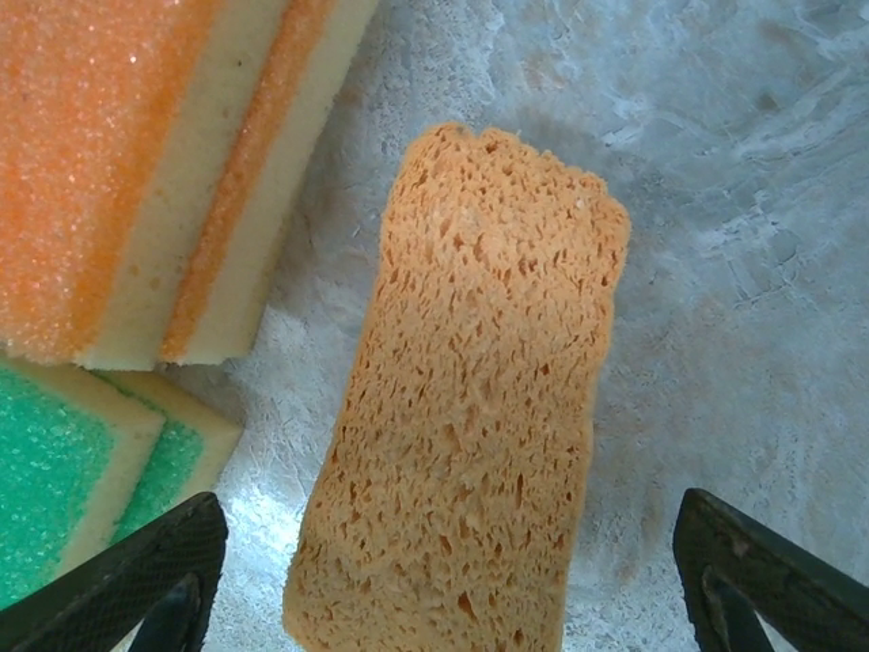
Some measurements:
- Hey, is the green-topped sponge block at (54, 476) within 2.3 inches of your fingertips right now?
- no
